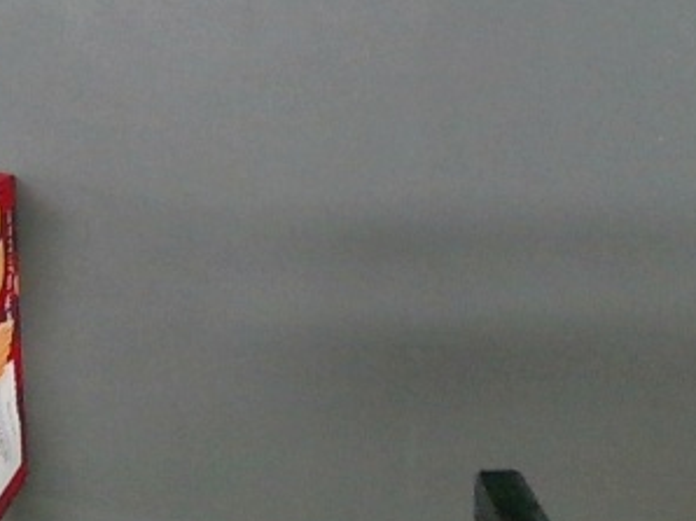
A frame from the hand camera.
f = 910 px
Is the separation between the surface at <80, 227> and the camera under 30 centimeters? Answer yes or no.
No
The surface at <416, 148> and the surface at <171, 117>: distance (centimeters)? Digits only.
15
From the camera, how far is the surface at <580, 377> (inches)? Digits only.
24
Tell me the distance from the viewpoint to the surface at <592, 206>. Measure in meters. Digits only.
0.57
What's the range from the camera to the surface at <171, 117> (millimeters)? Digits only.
536
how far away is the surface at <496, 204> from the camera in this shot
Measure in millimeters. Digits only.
568
